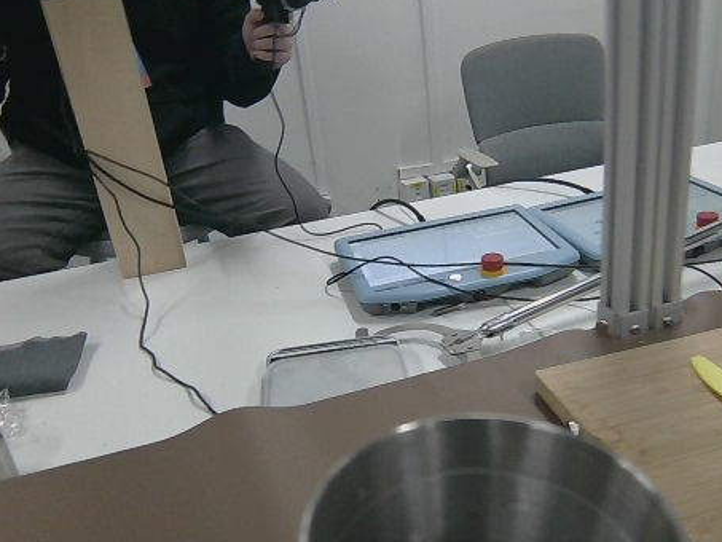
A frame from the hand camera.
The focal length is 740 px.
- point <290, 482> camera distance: 0.49m
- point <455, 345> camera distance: 0.81m
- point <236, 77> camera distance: 1.43m
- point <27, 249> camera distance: 1.23m
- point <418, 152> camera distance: 2.60m
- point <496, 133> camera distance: 2.10m
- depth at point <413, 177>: 2.62m
